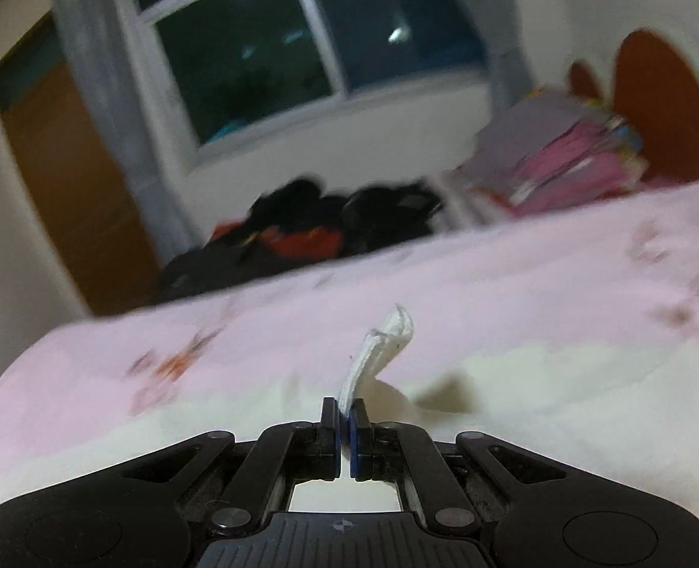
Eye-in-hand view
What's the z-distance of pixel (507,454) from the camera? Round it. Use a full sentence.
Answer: Pixel (507,454) has a depth from the camera of 0.08 m.
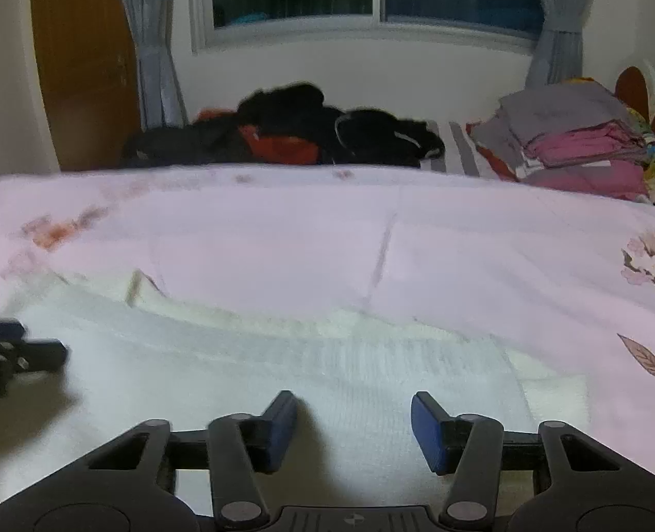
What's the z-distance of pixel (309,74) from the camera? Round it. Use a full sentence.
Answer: Pixel (309,74) has a depth from the camera of 1.62 m.
